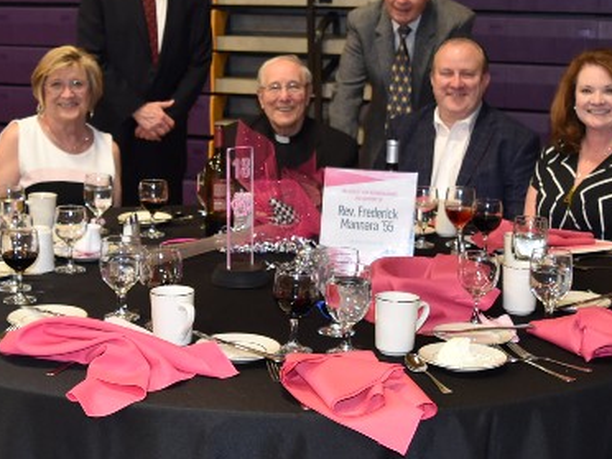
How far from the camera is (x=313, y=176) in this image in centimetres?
290

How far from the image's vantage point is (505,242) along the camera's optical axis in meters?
2.53

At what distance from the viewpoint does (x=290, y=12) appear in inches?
275

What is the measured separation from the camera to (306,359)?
1.66 metres

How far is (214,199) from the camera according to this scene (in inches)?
115

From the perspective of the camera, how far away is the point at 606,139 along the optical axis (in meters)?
3.48

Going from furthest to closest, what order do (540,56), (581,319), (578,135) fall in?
(540,56), (578,135), (581,319)

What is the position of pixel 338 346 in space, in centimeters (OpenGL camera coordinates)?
(6, -22, -190)

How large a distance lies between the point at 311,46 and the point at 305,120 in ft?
6.79

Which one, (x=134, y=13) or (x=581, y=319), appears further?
(x=134, y=13)

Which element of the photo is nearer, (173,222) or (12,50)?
(173,222)

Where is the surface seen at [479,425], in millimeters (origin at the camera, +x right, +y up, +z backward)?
(270, -305, -1594)

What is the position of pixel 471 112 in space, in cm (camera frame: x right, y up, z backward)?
(61, 43, -376)

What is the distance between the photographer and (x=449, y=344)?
182cm

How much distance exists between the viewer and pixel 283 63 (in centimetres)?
384

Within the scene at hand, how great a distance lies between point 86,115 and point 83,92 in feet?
0.48

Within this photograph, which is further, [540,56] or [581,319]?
[540,56]

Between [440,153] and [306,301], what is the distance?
2.07 m

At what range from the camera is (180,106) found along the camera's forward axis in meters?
4.84

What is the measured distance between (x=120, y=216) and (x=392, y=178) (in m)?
1.24

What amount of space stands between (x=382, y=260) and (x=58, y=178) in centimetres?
187

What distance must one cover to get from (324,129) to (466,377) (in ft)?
7.80

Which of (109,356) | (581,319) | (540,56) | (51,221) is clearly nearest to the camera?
(109,356)
